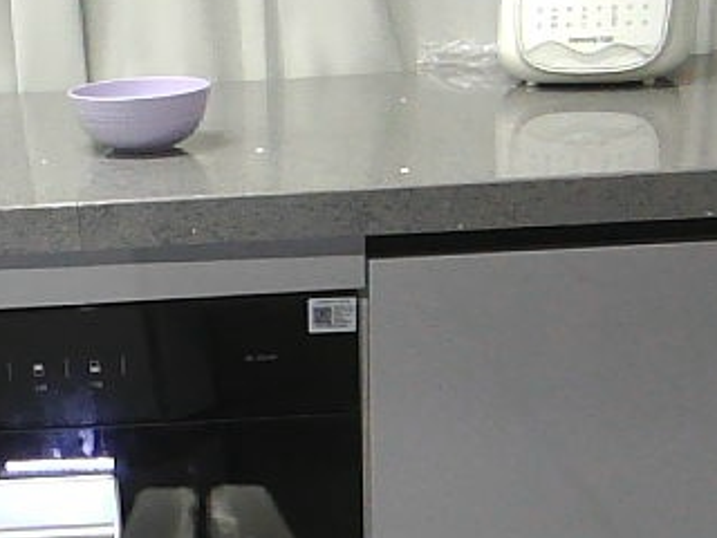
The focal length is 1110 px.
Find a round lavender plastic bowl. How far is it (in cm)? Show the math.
Pixel: (133, 113)
Edge pixels: (77, 113), (202, 113)
Span in the image = 202 - 77 = 125 px
Physical span ≈ 11.4 cm
Depth = focal length × physical span / span in the image = 1110 × 11.4 / 125 = 101.2 cm
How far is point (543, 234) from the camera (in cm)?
88.8
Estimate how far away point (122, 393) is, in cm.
93.6
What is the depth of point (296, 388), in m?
0.934
